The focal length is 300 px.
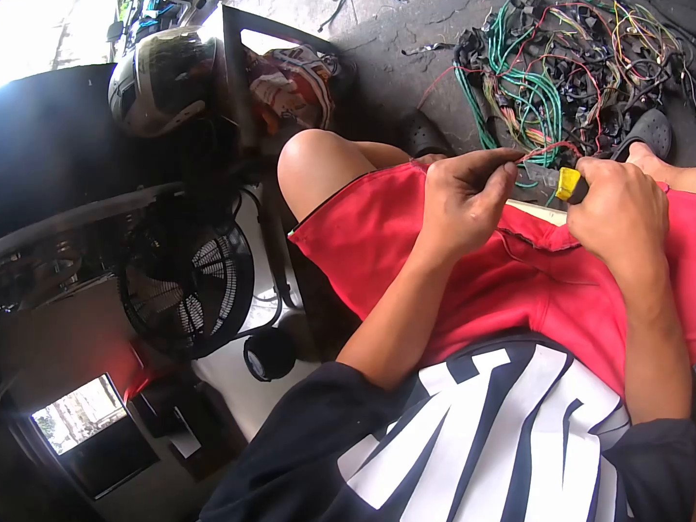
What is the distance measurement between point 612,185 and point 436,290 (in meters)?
0.19

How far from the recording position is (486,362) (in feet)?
0.85

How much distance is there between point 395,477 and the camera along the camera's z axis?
176mm

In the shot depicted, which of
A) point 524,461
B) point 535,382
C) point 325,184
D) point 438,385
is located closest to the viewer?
point 524,461

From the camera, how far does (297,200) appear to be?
358 millimetres

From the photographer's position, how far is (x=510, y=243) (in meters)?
0.32

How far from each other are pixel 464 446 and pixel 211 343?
108.0 centimetres

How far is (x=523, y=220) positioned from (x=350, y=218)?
214 millimetres

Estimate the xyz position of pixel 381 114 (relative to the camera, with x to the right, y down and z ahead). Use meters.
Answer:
(0.095, -0.455, 0.853)

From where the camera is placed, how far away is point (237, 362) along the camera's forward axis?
219.8 cm

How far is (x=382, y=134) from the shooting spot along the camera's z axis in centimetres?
88.0

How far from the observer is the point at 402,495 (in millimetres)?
166

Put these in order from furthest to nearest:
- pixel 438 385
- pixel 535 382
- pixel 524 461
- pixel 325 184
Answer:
pixel 325 184, pixel 438 385, pixel 535 382, pixel 524 461

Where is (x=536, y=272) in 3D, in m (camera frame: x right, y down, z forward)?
(0.216, 0.014, 0.297)

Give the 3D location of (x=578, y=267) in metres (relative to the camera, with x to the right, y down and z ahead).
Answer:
(0.258, 0.008, 0.266)

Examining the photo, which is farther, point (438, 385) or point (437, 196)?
point (438, 385)

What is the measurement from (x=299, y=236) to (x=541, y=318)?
0.26 meters

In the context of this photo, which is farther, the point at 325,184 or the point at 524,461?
the point at 325,184

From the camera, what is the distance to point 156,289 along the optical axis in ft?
2.80

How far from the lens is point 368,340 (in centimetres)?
31.3

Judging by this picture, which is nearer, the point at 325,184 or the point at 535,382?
the point at 535,382

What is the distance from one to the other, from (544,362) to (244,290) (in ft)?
3.62

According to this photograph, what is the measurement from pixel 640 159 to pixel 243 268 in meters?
1.29
